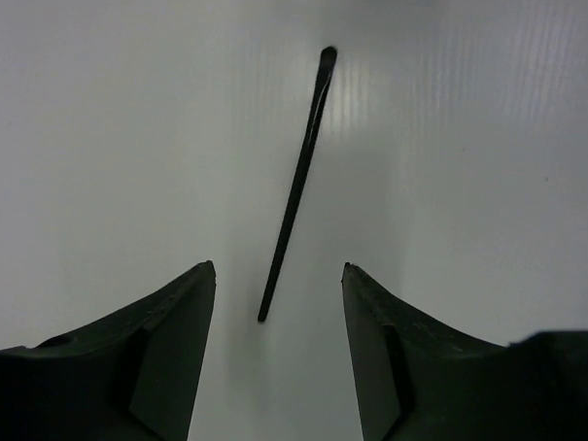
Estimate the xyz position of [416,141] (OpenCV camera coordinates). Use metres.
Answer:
(0.072, -0.046, 0.223)

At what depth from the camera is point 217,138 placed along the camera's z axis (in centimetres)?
23.5

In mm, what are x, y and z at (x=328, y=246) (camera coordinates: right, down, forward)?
(22, 16, 240)

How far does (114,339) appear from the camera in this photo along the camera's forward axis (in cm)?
7.6

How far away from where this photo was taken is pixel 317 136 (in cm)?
22.8

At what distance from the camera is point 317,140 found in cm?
22.9

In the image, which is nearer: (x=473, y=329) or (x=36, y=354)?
(x=36, y=354)

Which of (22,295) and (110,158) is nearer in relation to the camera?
(110,158)

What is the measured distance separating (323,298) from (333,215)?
5.5cm

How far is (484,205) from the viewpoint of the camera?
0.23 metres

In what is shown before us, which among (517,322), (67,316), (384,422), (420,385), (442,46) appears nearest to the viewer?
(420,385)

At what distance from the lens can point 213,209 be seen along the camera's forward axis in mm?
244

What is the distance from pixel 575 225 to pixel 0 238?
1.225 feet

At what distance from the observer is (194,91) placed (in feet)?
0.76

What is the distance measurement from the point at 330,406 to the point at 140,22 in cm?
27.6

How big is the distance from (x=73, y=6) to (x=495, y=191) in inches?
10.86

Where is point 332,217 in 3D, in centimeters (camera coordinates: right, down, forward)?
(2.4, -0.2, 23.6)

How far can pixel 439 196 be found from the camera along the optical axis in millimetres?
227

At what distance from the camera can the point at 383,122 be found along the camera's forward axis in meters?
0.22

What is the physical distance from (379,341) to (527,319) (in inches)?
7.73

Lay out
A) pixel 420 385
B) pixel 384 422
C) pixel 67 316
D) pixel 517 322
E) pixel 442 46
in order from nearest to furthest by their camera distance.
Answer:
pixel 420 385 < pixel 384 422 < pixel 442 46 < pixel 517 322 < pixel 67 316

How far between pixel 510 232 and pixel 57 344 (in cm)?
23.4

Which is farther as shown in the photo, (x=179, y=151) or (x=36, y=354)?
(x=179, y=151)
